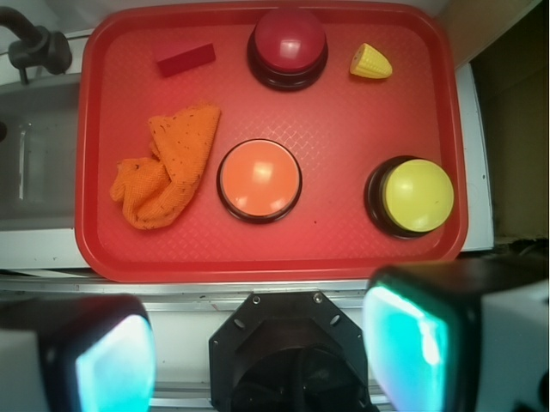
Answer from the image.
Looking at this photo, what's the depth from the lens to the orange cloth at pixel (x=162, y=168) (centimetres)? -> 27.9cm
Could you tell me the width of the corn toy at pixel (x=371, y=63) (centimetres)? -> 3.1cm
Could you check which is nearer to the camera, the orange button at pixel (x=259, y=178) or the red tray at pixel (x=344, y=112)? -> The orange button
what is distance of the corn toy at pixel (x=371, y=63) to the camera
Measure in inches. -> 11.3in
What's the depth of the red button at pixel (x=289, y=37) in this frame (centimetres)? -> 27.4cm
